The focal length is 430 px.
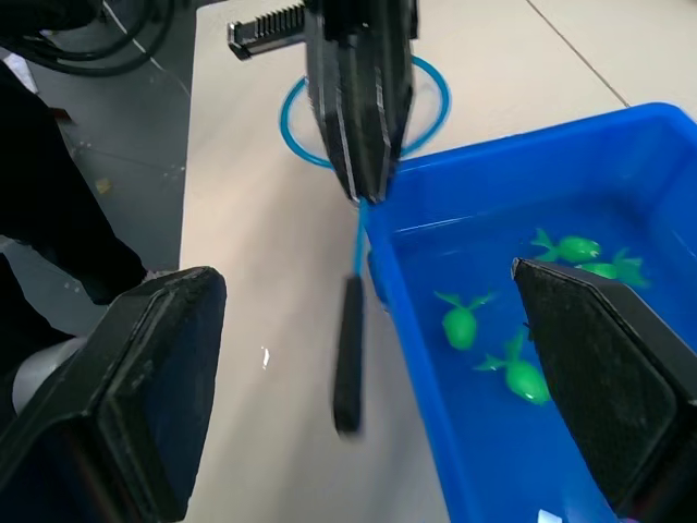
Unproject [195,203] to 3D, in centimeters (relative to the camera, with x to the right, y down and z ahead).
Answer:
(-13.4, -4.8, 37.1)

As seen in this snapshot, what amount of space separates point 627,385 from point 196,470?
72 millimetres

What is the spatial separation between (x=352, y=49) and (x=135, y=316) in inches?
4.28

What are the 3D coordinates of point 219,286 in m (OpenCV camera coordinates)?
(-0.028, 0.006, 0.093)

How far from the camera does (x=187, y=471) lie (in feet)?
0.232

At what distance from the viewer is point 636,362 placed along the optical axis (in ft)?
0.200

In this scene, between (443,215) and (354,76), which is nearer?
(354,76)

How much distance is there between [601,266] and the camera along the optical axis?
0.262m

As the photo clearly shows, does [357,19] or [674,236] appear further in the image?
[674,236]

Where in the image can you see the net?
[356, 235]

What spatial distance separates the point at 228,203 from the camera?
370mm

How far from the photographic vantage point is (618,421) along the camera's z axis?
0.211 ft

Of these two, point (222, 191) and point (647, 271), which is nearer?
point (647, 271)

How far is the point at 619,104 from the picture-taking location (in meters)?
0.372

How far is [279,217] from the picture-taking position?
13.93 inches

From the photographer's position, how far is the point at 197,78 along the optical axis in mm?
479

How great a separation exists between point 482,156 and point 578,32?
31.3 centimetres

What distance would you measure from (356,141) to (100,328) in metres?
0.090
